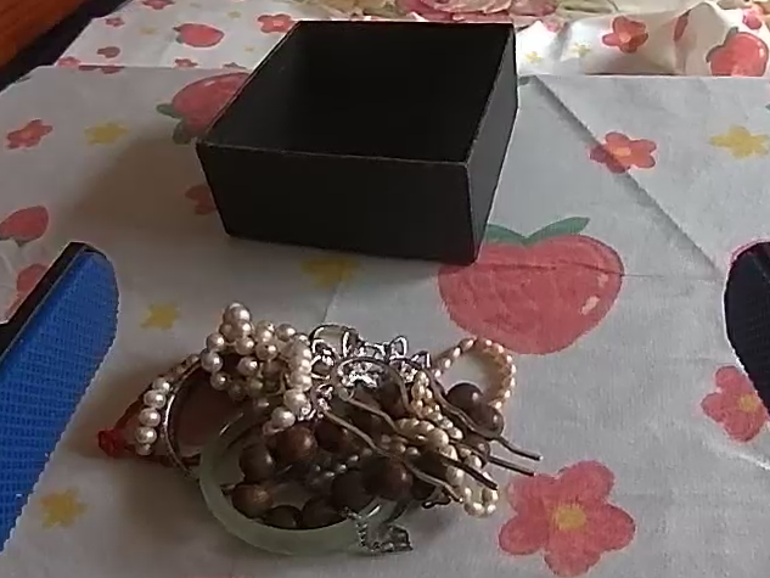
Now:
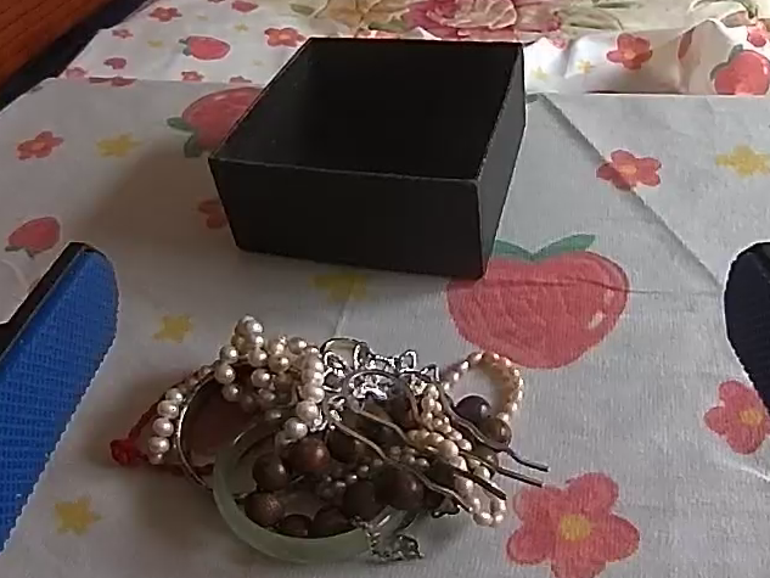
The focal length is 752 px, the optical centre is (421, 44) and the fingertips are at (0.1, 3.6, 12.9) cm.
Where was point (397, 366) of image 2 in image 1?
[386, 353]
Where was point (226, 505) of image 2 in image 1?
[213, 496]
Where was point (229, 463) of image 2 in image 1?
[216, 453]
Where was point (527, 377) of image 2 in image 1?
[519, 363]
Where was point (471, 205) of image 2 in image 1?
[461, 188]
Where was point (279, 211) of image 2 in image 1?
[267, 195]
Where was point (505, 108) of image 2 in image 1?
[496, 90]
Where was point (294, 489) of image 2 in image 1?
[282, 479]
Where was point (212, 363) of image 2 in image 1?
[199, 351]
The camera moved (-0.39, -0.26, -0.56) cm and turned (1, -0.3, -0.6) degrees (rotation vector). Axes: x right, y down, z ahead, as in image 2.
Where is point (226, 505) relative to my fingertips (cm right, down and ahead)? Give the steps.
Match in image 1: (213, 496)
Lens distortion: too large to triangulate
Estimated depth ≈ 20.9 cm
Right of the camera ≈ -6.4 cm
Down from the camera ≈ 15.3 cm
Offset = (right, down, depth) - fingertips = (-6.4, 15.3, 20.9) - (0.1, 3.6, 12.9) = (-6.5, 11.7, 8.0) cm
Would the fingertips close on that exact spot? no
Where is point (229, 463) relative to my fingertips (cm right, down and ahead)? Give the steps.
Match in image 1: (216, 453)
Lens distortion: too large to triangulate
Estimated depth ≈ 22.8 cm
Right of the camera ≈ -6.7 cm
Down from the camera ≈ 14.7 cm
Offset = (right, down, depth) - fingertips = (-6.7, 14.7, 22.8) - (0.1, 3.6, 12.9) = (-6.8, 11.1, 9.9) cm
Would the fingertips close on that exact spot? no
